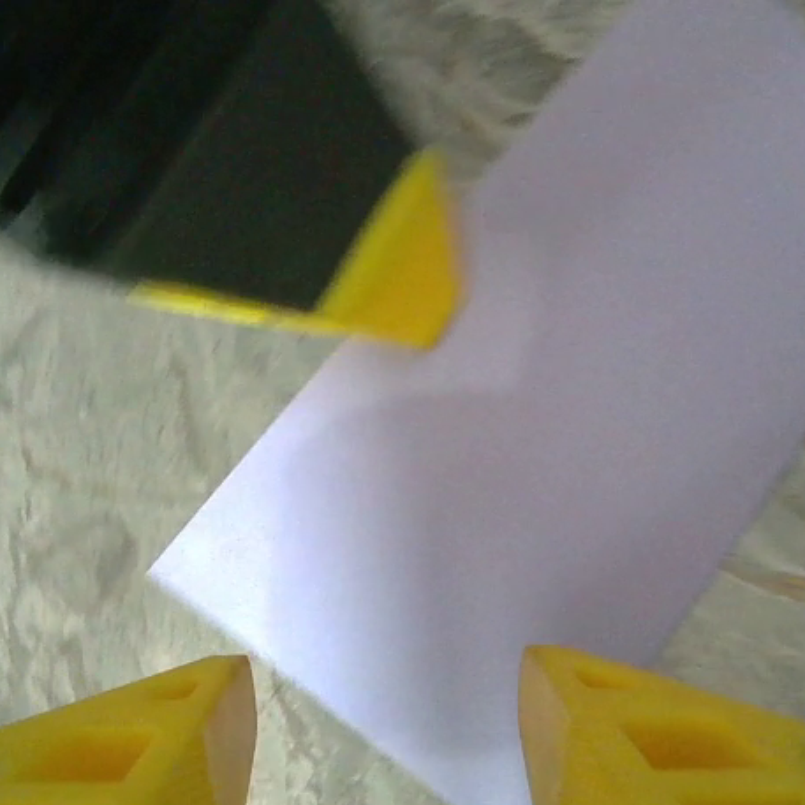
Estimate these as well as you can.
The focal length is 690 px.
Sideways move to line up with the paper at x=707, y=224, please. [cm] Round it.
8 to the right
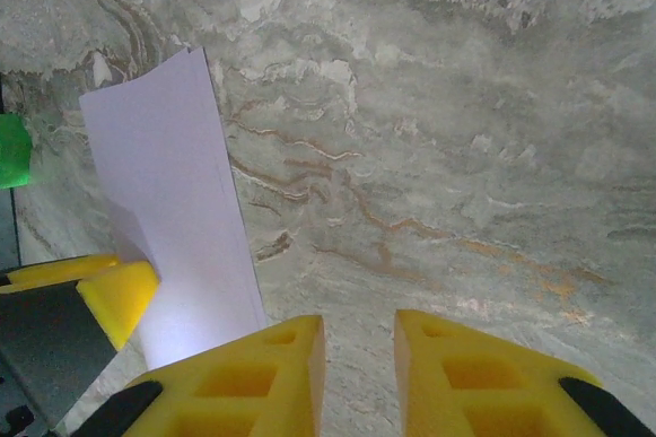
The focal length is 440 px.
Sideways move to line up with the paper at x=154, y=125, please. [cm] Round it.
10 to the left
